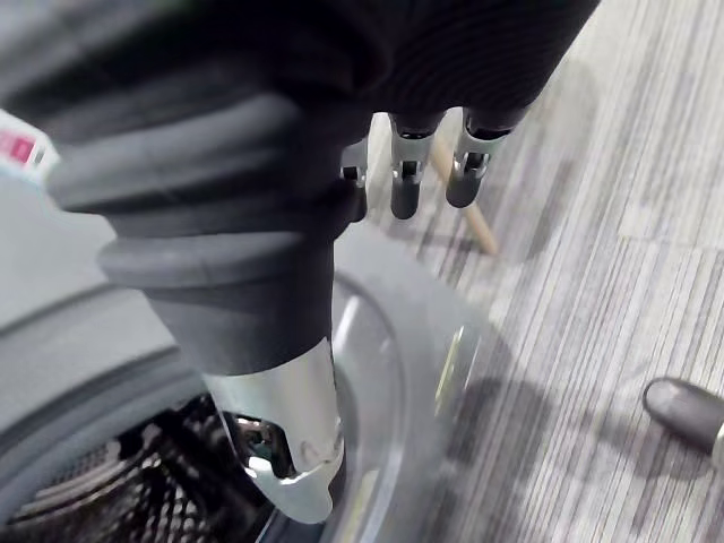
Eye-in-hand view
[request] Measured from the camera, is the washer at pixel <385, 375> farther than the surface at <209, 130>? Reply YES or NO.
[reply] YES
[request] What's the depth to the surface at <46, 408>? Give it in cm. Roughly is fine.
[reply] Somewhere near 14 cm.
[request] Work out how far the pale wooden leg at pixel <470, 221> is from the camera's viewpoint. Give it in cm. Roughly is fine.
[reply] I'd estimate 66 cm.
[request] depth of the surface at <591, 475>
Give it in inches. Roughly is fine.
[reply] It's about 19 in away.
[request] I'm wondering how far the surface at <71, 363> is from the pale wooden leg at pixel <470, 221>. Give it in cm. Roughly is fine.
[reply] My estimate is 64 cm.
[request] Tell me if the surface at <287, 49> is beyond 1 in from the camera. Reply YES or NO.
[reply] YES
